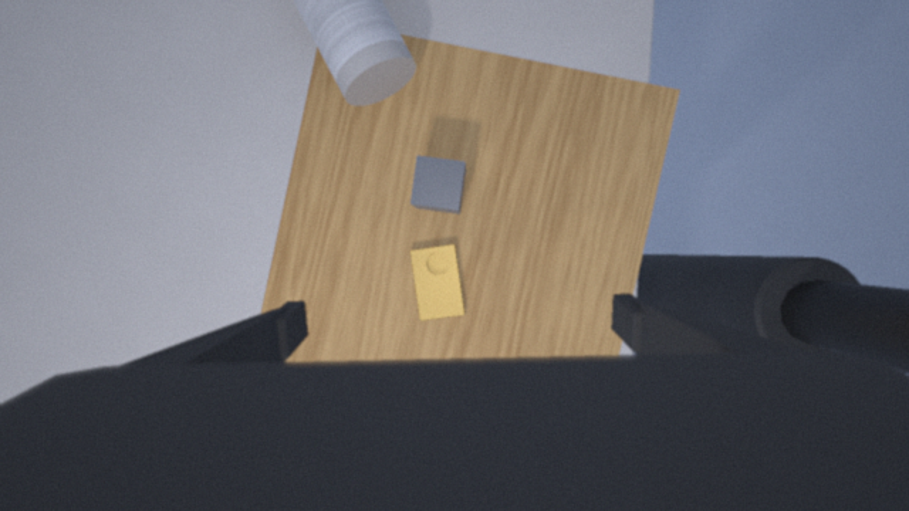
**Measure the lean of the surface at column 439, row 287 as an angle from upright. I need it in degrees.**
approx. 90°

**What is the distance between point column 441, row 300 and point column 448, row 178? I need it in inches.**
approx. 4.2 inches

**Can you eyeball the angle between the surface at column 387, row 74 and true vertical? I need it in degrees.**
approx. 0°

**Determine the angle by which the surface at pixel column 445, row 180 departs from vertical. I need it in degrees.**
approx. 90°

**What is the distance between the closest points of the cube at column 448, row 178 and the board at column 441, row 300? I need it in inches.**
approx. 1.1 inches

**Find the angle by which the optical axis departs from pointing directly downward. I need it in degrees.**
approx. 3°

